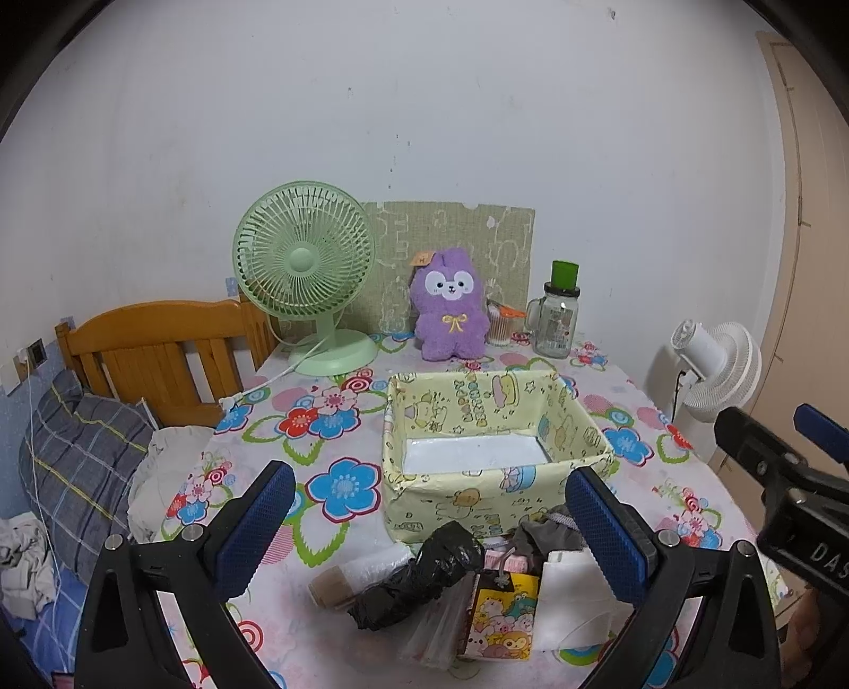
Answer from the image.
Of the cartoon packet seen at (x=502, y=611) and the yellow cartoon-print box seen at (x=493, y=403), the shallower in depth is the cartoon packet.
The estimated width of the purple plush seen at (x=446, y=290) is 12.1 centimeters.
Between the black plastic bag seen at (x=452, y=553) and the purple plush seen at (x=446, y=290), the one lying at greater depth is the purple plush.
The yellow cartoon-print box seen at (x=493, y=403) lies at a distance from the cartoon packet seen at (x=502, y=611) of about 23.3 centimeters.
